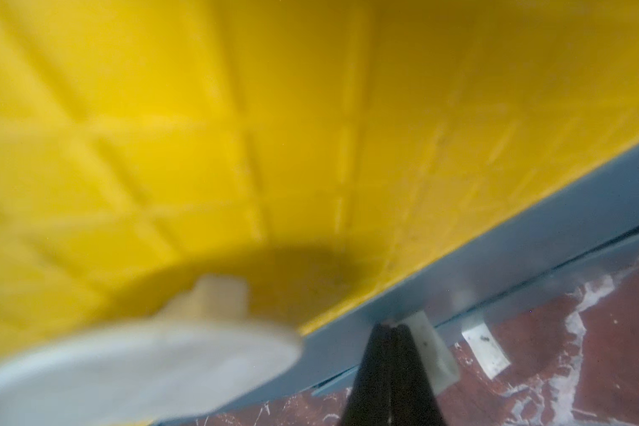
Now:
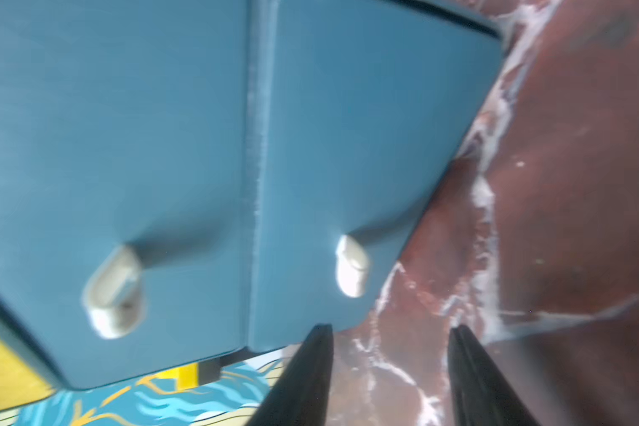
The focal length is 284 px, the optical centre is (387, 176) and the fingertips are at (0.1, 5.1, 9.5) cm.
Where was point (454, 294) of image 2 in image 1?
[526, 384]
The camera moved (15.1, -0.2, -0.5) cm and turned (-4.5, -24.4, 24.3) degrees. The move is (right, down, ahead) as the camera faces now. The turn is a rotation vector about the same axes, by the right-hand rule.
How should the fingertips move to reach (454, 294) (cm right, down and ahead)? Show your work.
Match in image 1: (526, 384)
Lens distortion: small
Corrected for the turn = (526, 384) rotated by (4.5, 24.4, -24.3) degrees = (833, 306)
Shift in x = 833 - 454 = 379 px
Pixels from centre = 833 - 387 = 446 px
Depth = (focal length × move right - pixels from centre × move ahead) / shift = (284 × 15.1 - 446 × (-0.5)) / 379 = (4288.4 - (-223)) / 379 = 4511.4 / 379 = 11.9 cm
Right of the camera ≈ 2.8 cm
Down from the camera ≈ 4.6 cm
Offset = (right, down, depth) - fingertips = (2.8, 4.6, 11.9) - (0.1, 5.1, 9.5) = (2.7, -0.5, 2.4) cm
Between the fingers? no
